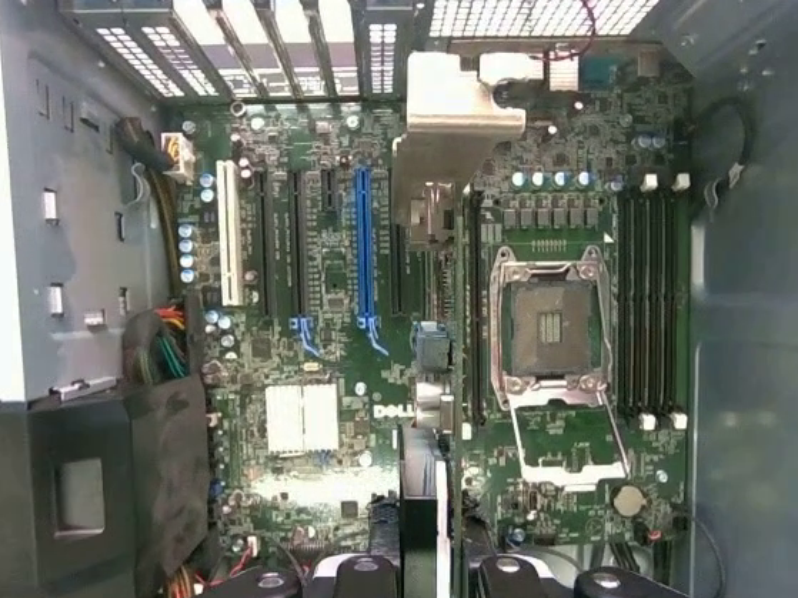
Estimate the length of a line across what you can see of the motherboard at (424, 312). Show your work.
Real size ~ 30.7 cm
Endpoints: (200, 328), (687, 294)
Size in the image = sqrt((687 - 200)**2 + (328 - 294)**2) = 488 px
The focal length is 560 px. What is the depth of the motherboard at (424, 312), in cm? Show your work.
Depth = focal length * real size / size in the image = 560 * 30.7 / 488 = 35.2 cm
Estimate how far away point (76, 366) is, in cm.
24.3
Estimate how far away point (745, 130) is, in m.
0.296
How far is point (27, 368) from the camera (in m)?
0.210
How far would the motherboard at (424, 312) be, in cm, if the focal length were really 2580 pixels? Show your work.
Depth = focal length * real size / size in the image = 2580 * 30.7 / 488 = 162.3 cm
